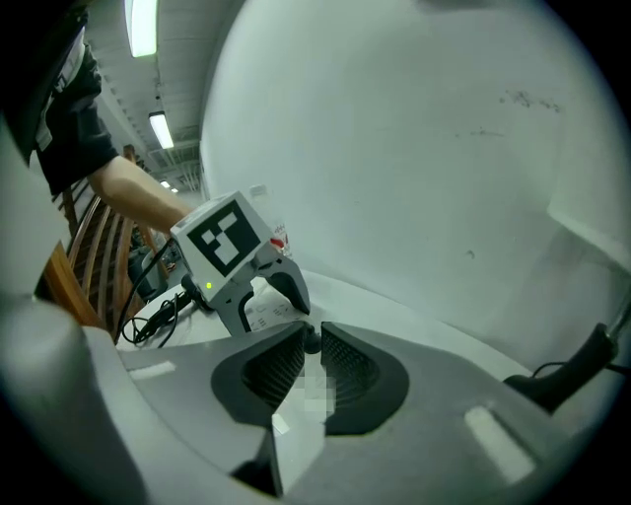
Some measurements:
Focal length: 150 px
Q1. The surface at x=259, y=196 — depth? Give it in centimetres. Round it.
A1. 24 centimetres.

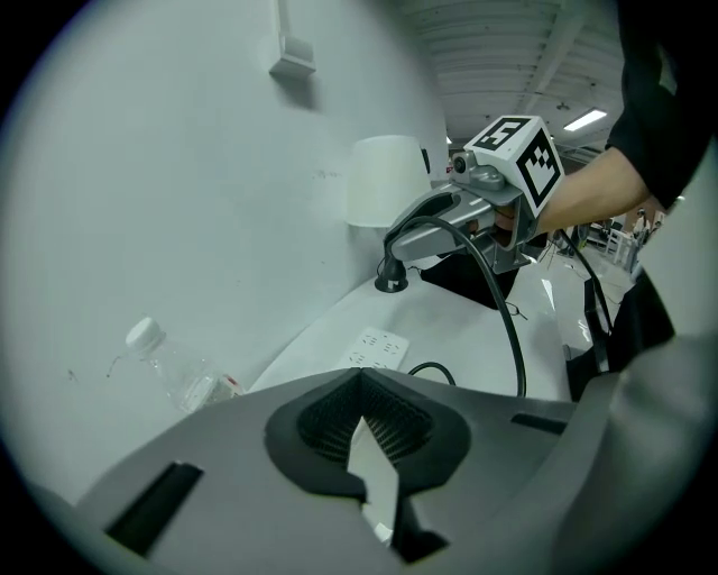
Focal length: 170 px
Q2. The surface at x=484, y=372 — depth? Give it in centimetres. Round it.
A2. 22 centimetres.

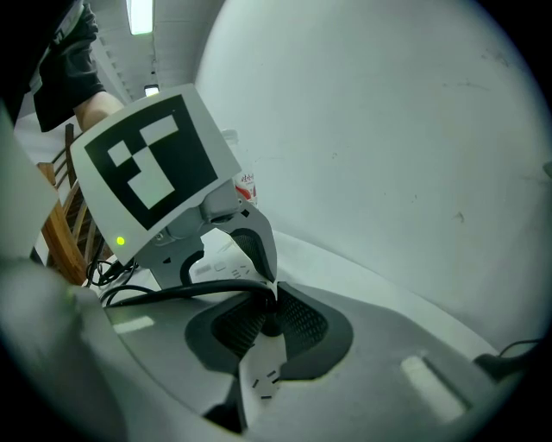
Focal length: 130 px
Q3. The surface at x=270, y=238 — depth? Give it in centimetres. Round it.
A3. 14 centimetres.

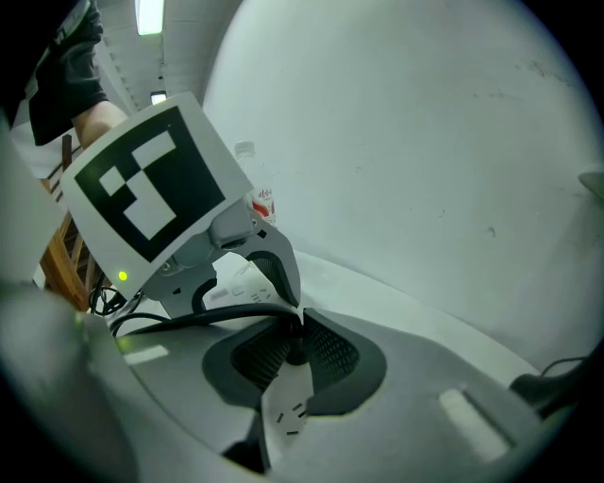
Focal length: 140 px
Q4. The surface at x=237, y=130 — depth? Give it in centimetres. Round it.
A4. 48 centimetres.

